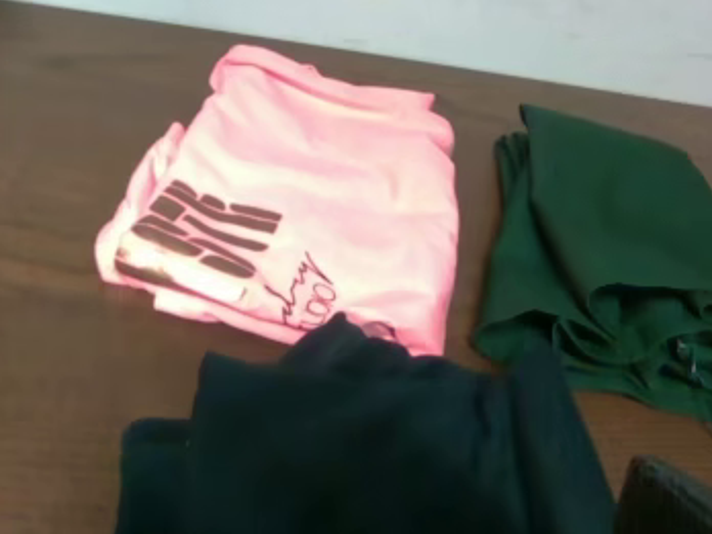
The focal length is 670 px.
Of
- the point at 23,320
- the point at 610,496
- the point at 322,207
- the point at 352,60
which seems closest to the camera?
the point at 610,496

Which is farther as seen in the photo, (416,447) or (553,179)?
(553,179)

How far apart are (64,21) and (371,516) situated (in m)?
0.484

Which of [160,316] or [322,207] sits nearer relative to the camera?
[160,316]

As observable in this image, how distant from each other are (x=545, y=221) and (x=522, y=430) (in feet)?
0.491

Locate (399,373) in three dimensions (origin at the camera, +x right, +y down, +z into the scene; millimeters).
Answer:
(18, 46, 292)

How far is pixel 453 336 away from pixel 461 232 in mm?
95

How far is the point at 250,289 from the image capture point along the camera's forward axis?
1.006 ft

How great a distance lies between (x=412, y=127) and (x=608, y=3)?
26.6cm

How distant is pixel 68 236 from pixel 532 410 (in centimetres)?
24.4

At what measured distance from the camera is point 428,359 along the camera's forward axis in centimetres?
30.6

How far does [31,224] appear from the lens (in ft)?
1.114

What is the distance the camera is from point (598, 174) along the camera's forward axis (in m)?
0.441

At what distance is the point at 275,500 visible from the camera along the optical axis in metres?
0.234

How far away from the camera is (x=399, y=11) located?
0.586m

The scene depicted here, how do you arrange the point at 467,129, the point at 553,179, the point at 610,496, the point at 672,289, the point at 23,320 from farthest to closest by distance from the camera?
1. the point at 467,129
2. the point at 553,179
3. the point at 672,289
4. the point at 23,320
5. the point at 610,496

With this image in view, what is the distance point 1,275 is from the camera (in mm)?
308

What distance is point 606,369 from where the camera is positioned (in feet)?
1.077

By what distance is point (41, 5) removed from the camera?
0.546 metres

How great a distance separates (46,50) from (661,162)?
1.510 ft

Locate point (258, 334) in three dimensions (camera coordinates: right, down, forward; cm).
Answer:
(-4.6, 3.2, 31.2)

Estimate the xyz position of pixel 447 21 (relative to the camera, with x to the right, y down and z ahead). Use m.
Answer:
(0.079, -0.217, 0.595)

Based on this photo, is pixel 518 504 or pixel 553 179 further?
pixel 553 179
